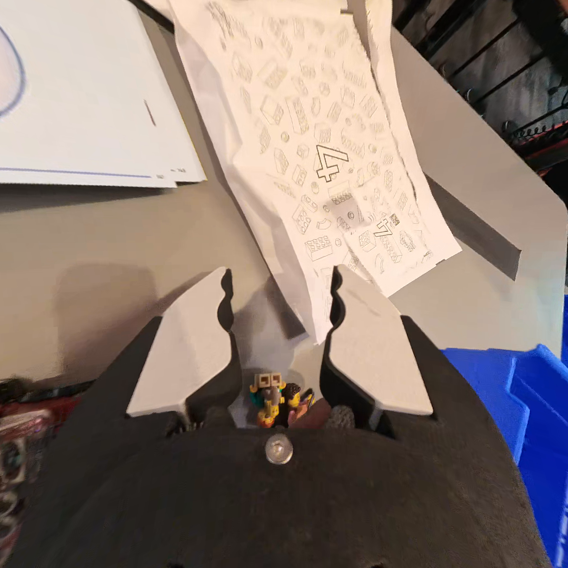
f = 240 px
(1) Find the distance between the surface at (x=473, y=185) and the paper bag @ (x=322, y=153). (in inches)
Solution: They're about 8.8 inches apart.
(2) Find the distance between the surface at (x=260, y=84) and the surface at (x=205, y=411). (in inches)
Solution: They're about 8.6 inches apart.
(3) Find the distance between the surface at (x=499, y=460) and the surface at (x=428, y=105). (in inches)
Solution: They're about 14.1 inches apart.
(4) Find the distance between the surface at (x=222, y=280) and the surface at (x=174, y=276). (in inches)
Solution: They're about 2.4 inches apart.
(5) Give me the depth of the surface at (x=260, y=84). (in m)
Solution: 0.179 meters.
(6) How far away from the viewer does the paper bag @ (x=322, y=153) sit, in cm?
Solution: Approximately 20.4 centimeters.
